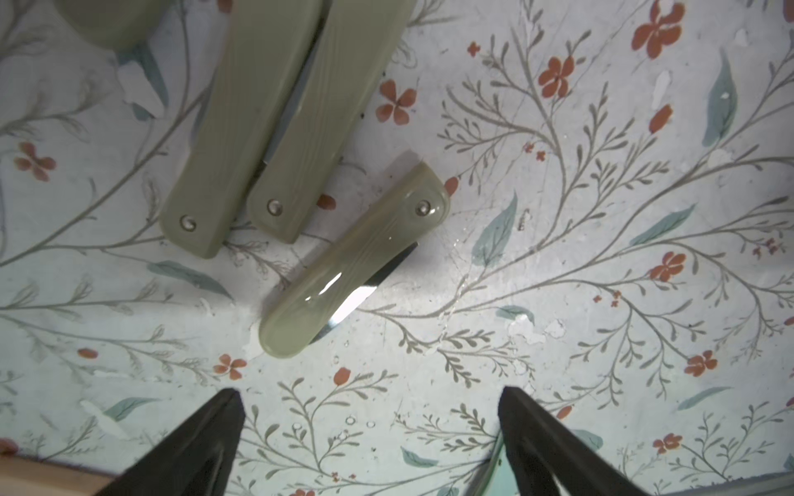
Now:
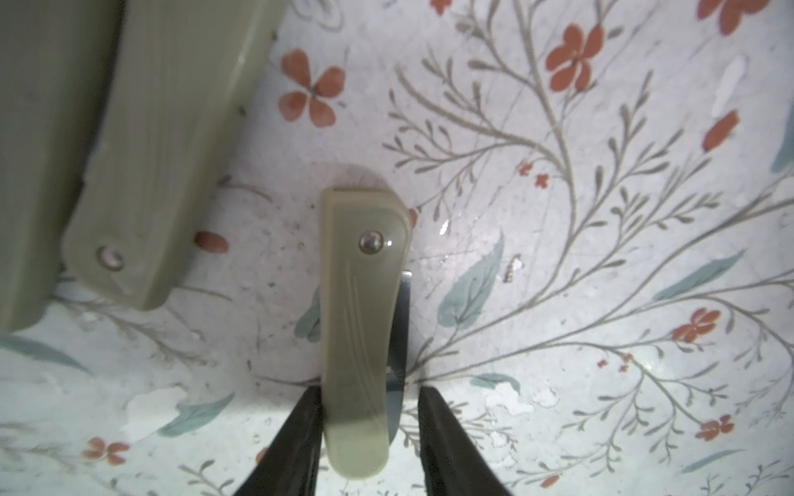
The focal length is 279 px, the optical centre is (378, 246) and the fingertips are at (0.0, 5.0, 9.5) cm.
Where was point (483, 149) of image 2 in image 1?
[501, 135]
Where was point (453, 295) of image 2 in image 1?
[482, 240]
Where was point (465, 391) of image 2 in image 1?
[492, 321]
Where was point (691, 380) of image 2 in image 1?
[671, 316]
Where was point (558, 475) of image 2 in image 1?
[570, 406]
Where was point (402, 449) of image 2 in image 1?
[444, 374]
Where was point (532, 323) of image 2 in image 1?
[541, 263]
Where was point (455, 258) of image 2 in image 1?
[483, 212]
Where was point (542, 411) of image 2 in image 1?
[553, 342]
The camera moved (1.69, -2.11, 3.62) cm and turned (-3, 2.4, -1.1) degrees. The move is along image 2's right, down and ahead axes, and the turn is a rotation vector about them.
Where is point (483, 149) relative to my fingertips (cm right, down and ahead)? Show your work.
In image 1: (501, 135)
Lens distortion: small, but non-square pixels can throw off triangulation
Estimated depth ≈ 6.6 cm
Right of the camera = (x - centre x) * depth / focal length = (483 - 378) * 6.6 / 279 = 2.5 cm
Down from the camera = (y - centre y) * depth / focal length = (149 - 246) * 6.6 / 279 = -2.3 cm
Offset = (right, down, depth) - fingertips = (2.5, -2.3, 6.6) - (0.0, 5.0, 9.5) = (2.5, -7.3, -2.9) cm
Would the fingertips close on that exact spot? no
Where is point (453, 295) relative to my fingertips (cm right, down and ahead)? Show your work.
In image 1: (482, 240)
Lens distortion: small
Corrected for the turn = (482, 240) rotated by (3, -2.4, 1.1) degrees = (469, 227)
Shift in y = 227 - 295 = -68 px
Pixels from centre = 227 - 246 = -19 px
Depth = (focal length * move down - pixels from centre * move ahead) / shift = (279 * (-2.11) - (-19) * 3.62) / (-68) = (-588.69 - (-68.78)) / (-68) = -519.91 / (-68) = 7.6 cm
Right of the camera = (x - centre x) * depth / focal length = (453 - 378) * 7.6 / 279 = 2.0 cm
Down from the camera = (y - centre y) * depth / focal length = (295 - 246) * 7.6 / 279 = 1.3 cm
Offset = (right, down, depth) - fingertips = (2.0, 1.3, 7.6) - (0.0, 5.0, 9.5) = (2.0, -3.7, -1.9) cm
Would the fingertips close on that exact spot? no
